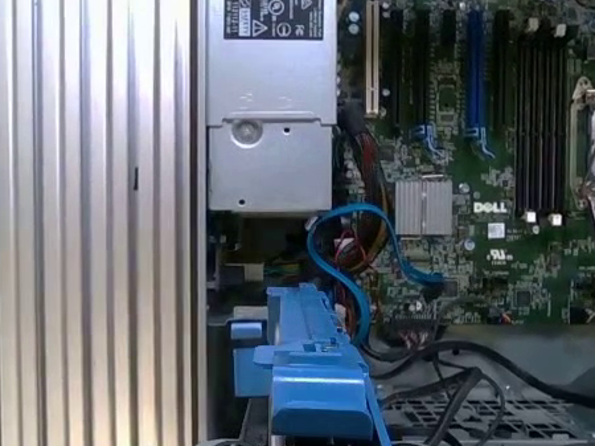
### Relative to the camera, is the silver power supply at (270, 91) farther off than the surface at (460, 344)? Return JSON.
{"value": false}

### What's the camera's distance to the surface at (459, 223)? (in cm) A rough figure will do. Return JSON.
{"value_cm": 42}

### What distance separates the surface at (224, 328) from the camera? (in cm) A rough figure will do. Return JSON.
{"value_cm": 27}

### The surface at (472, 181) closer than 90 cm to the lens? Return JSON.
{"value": true}

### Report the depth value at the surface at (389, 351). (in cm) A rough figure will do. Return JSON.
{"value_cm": 42}

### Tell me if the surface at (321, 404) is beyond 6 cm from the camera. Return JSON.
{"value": true}

